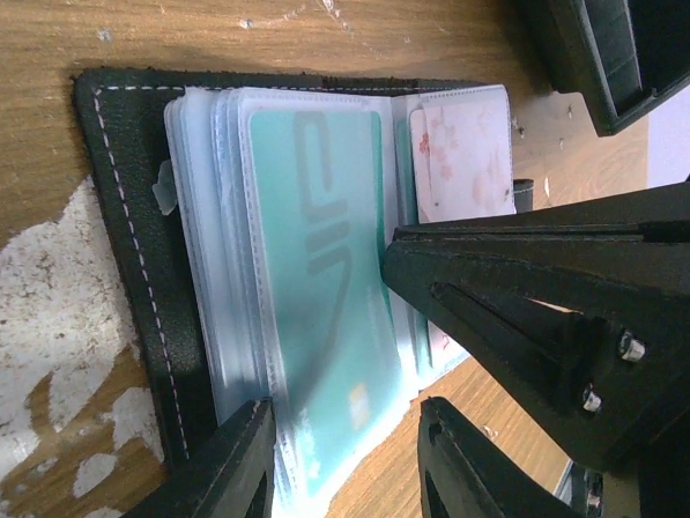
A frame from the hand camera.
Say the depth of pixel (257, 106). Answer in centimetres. 8.5 centimeters
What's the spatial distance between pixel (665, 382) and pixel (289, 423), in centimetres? 7.8 centimeters
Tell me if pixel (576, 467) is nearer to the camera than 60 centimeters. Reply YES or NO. YES
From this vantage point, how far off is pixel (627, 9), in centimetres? 18.3 centimeters
